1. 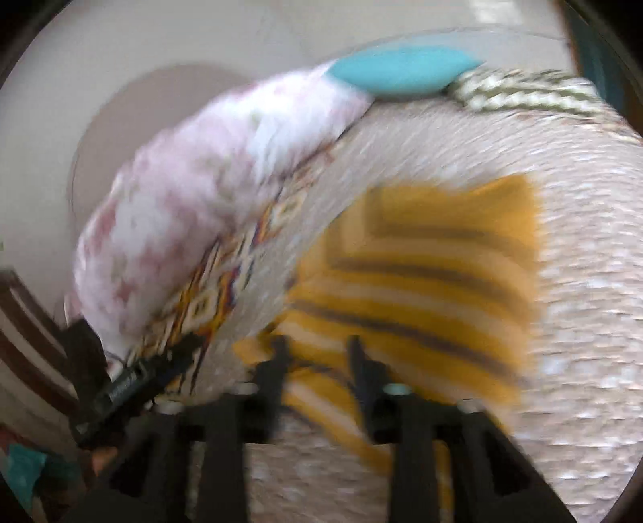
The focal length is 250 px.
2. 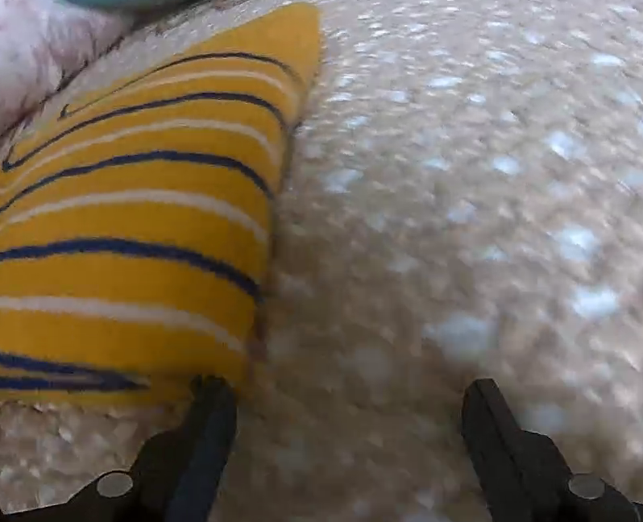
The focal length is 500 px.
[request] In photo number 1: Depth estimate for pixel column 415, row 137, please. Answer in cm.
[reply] 40.4 cm
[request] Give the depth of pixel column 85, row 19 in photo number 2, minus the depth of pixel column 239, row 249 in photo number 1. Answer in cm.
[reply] 30.4 cm
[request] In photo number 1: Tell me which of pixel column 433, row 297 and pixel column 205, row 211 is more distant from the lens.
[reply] Pixel column 205, row 211
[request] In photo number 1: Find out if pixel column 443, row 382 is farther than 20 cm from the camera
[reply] No
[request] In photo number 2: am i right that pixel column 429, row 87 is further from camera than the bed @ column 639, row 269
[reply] Yes
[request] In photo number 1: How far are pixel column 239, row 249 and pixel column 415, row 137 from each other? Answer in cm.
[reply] 40.0 cm
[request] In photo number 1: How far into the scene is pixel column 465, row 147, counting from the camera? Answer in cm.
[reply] 31.7 cm
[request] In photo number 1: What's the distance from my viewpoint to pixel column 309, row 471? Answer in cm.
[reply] 15.0 cm
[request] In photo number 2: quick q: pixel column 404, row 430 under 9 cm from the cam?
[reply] No
